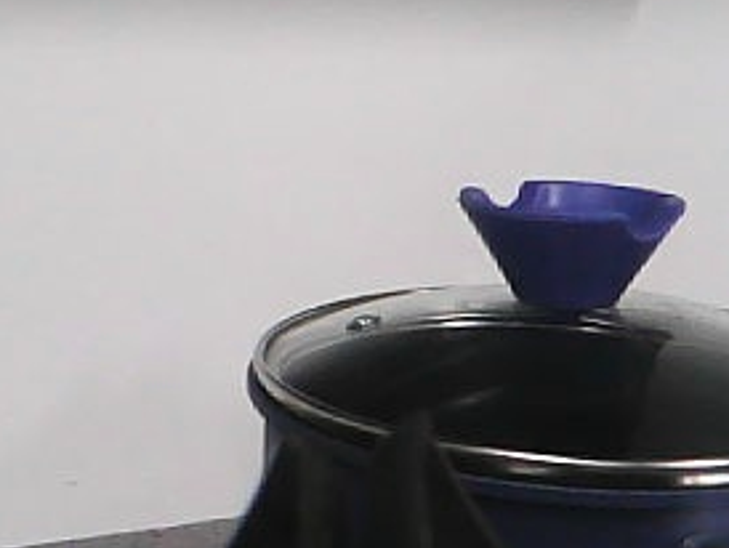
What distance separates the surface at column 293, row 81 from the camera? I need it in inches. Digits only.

23.4

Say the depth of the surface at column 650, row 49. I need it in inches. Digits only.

26.2

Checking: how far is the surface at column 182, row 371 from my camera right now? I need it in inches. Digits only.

23.7

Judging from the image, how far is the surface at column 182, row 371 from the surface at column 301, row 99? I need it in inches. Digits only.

5.3

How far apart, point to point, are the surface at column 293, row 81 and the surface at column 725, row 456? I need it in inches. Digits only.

13.7

